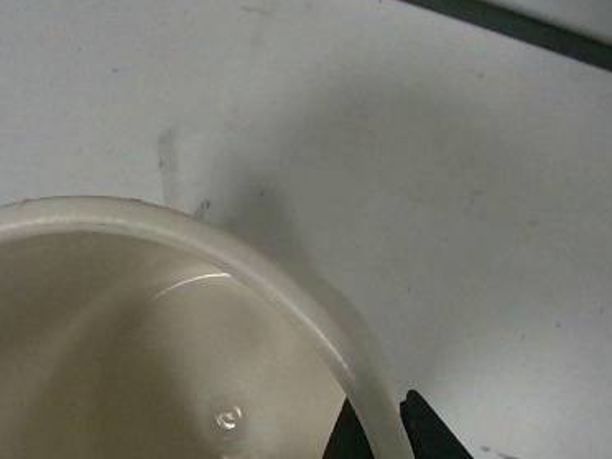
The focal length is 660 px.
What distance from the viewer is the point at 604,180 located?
0.658 ft

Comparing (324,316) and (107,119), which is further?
(107,119)

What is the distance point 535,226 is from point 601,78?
0.168 ft

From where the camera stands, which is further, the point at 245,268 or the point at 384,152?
the point at 384,152

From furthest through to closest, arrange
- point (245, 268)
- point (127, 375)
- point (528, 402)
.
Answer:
point (528, 402) > point (127, 375) > point (245, 268)

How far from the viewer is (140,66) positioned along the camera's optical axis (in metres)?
0.215

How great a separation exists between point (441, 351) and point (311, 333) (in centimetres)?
12.4

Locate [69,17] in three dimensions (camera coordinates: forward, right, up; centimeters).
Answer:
(21.9, -7.8, 7.0)

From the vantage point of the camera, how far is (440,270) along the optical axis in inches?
7.88

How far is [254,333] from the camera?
0.163m

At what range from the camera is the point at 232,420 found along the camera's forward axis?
0.538ft

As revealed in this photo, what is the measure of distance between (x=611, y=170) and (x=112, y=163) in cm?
15.6

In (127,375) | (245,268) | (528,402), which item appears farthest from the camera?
(528,402)

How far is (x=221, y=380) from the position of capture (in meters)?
0.164

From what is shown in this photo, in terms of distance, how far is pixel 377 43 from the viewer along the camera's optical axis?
211mm

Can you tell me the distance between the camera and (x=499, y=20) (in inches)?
8.03

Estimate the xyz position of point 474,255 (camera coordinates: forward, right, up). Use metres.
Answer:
(0.200, 0.051, -0.008)

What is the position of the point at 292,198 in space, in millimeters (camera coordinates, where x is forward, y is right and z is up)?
(206, -4, 10)

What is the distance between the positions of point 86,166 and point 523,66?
0.468ft

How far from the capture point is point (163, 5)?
217 millimetres

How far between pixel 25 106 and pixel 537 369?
0.183 metres

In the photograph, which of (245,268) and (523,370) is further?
(523,370)
